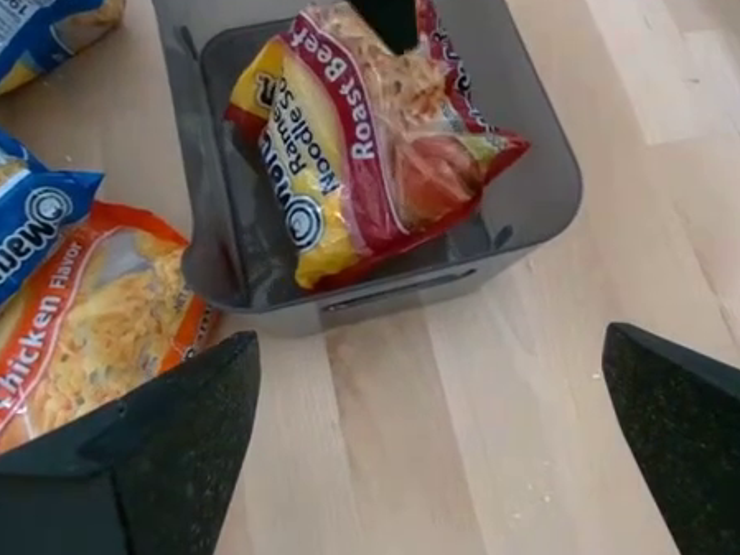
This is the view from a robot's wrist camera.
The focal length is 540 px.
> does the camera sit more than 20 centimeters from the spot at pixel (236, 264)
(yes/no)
yes
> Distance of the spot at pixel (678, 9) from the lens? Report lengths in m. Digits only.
0.314
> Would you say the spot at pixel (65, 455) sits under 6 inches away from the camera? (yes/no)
yes
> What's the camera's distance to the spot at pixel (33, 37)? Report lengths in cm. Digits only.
24.8
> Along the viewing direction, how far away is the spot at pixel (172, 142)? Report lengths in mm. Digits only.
278
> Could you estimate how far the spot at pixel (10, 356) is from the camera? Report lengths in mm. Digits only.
197
